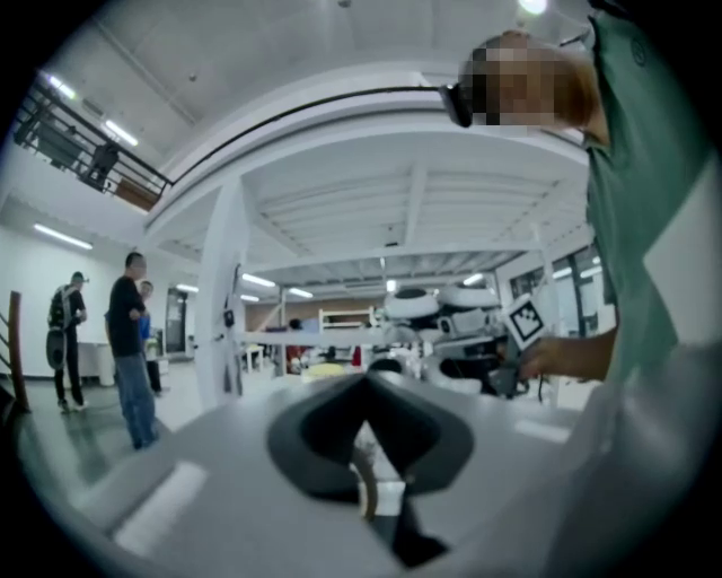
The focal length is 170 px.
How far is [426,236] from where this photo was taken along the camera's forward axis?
271.3 cm

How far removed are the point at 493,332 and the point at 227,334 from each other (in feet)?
4.25

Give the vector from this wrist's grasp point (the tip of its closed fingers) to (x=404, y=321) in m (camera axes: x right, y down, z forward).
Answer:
(0.190, 0.099, 0.667)

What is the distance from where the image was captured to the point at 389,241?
285.2cm

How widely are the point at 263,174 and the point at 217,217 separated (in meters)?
0.49

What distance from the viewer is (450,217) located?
218.2cm

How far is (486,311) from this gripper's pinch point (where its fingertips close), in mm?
891

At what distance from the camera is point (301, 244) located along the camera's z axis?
2829mm

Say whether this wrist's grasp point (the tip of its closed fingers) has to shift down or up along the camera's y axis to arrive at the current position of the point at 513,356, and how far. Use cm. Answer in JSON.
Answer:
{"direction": "down", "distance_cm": 5.7}

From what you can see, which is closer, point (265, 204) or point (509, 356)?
point (509, 356)

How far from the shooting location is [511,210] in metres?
1.90

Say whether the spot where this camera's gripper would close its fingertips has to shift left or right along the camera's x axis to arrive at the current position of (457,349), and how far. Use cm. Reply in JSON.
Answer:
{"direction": "right", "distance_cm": 15.5}

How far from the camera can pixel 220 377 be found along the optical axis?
804 millimetres

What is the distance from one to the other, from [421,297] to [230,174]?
69.47 inches

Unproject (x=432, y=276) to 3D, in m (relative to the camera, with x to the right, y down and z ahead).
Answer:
(0.592, -0.109, 1.366)

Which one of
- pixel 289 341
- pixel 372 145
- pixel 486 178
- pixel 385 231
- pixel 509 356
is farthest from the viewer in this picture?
pixel 385 231

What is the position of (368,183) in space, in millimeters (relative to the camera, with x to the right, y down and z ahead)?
(62, -1108, 1611)

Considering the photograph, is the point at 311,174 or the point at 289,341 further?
the point at 311,174

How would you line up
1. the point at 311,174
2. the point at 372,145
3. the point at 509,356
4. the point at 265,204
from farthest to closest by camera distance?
the point at 265,204, the point at 311,174, the point at 372,145, the point at 509,356

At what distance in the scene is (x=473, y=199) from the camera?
1778 mm

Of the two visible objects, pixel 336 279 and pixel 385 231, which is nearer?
pixel 336 279

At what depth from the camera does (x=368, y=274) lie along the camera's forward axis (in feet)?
4.40

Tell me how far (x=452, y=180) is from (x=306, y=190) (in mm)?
1602

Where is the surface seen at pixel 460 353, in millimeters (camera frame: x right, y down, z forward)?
(169, 112, 257)

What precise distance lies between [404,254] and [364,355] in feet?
15.86

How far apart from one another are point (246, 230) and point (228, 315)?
0.68 metres

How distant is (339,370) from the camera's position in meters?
2.63
